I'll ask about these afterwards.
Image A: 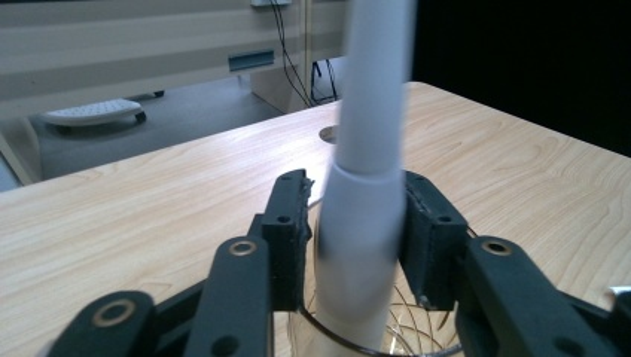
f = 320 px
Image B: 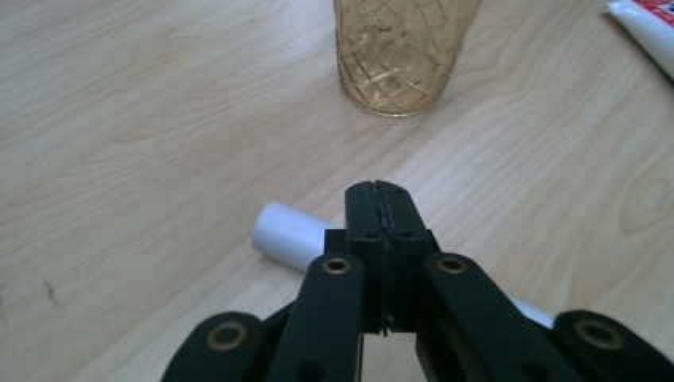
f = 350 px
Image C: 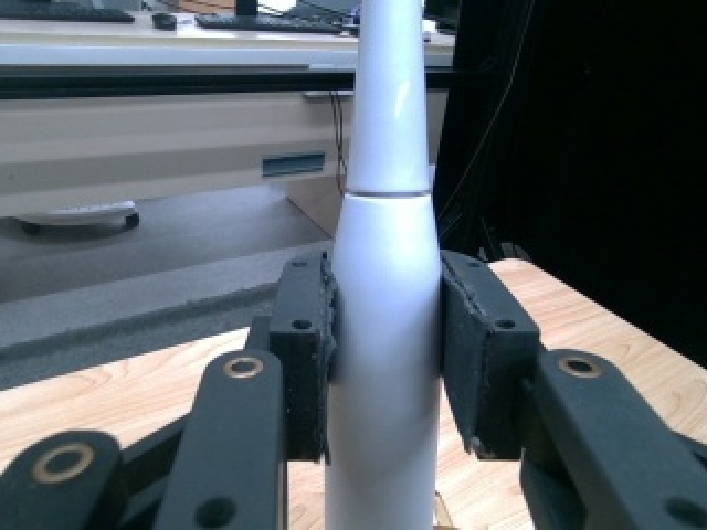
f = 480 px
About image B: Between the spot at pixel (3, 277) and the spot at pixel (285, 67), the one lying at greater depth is the spot at pixel (285, 67).
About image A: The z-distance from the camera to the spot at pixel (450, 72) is 42.9in.
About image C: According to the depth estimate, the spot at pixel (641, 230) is 40.7in from the camera.
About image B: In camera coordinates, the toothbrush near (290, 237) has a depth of 6.2in.
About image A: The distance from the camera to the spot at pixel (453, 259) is 2.9in.
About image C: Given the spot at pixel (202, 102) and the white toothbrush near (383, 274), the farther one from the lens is the spot at pixel (202, 102).
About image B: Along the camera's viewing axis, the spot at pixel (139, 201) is 7.4in out.
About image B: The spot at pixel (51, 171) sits 7.8in from the camera.
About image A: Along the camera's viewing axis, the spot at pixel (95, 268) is 9.0in out.
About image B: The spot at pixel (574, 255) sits 6.8in from the camera.
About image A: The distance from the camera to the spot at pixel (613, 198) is 12.3in.
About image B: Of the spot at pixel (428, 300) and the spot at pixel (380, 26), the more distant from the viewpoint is the spot at pixel (380, 26).
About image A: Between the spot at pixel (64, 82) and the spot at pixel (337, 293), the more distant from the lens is the spot at pixel (64, 82).
